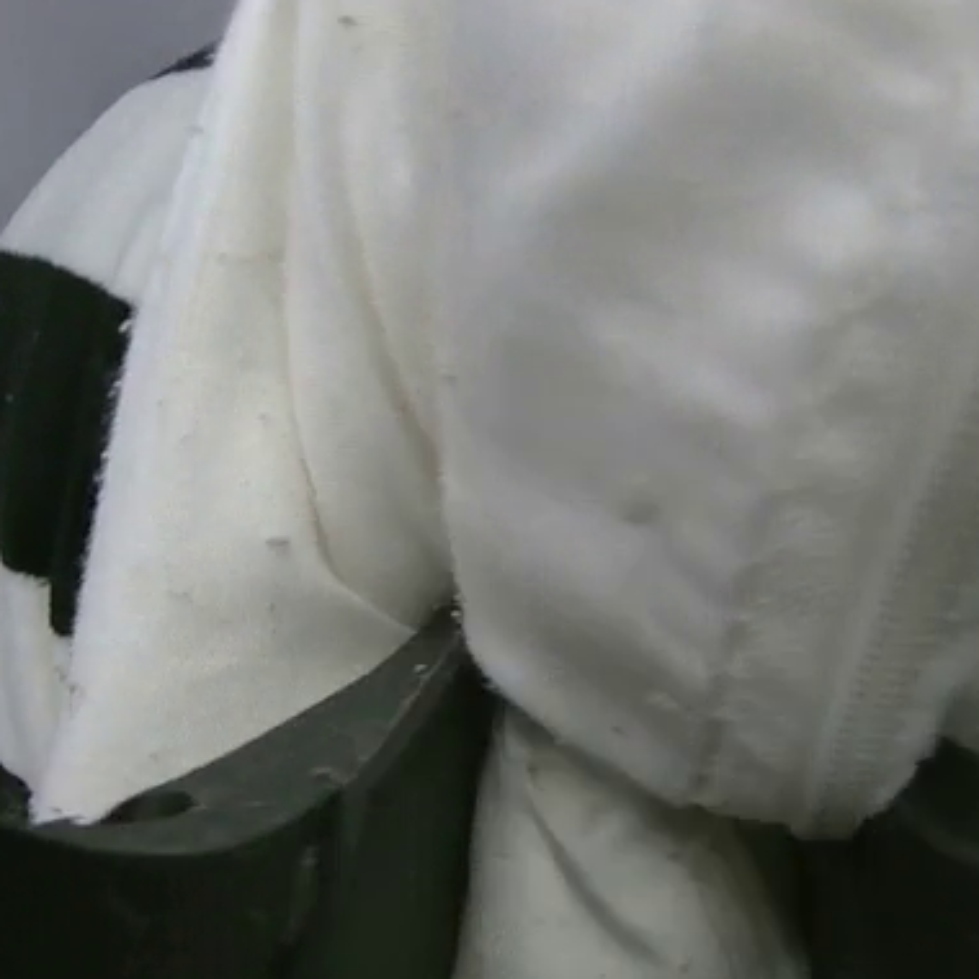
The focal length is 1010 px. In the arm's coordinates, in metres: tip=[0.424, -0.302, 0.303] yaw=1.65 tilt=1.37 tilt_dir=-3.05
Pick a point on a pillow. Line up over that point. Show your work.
Pillow: at (802, 269)
Spot straight below the gripper: (615, 634)
Error right in the picture ≈ 0.022 m
Error up in the picture ≈ -0.006 m (measured parallel to the ground, though from here the point appears above the landing spot)
Picture right, in the arm's axes = (cos(yaw), sin(yaw)) = (cos(1.65), sin(1.65)) = (-0.079, 0.997)
Picture up, in the arm's axes = (-sin(yaw), cos(yaw)) = (-0.997, -0.079)
Move = error right × picture right + error up × picture up = 0.022 × (-0.079, 0.997) + (-0.006) × (-0.997, -0.079) = (0.004, 0.022) m
Goal = tip + move = (0.424, -0.302) + (0.004, 0.022) = (0.428, -0.280) m
Length of the move = √(0.004² + 0.022²) = 0.022 m
Lined up before the move (within 0.02 m)? 0.022 ≥ 0.02, so no
